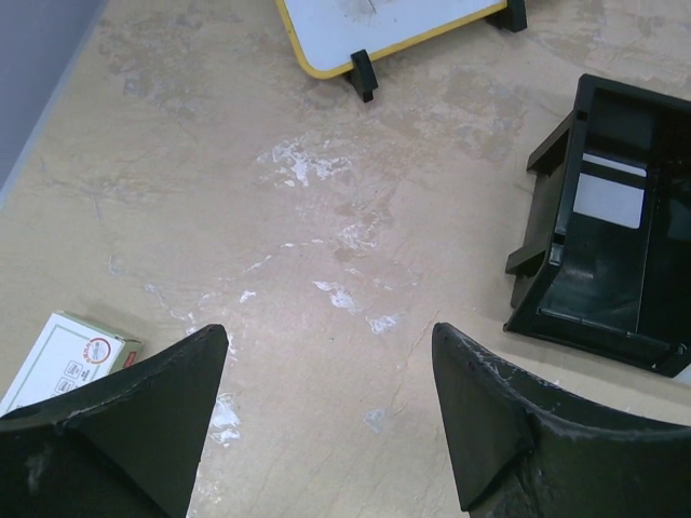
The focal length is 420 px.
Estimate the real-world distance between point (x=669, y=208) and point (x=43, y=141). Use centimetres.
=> 52.5
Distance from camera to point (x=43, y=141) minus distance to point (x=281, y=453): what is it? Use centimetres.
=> 5.3
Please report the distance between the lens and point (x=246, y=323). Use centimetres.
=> 32.1
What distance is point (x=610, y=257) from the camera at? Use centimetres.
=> 33.3
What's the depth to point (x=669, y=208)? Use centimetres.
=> 33.8
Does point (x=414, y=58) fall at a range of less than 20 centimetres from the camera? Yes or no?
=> No.
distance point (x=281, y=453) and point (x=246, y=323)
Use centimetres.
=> 9.8
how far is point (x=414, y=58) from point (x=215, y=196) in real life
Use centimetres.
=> 21.4
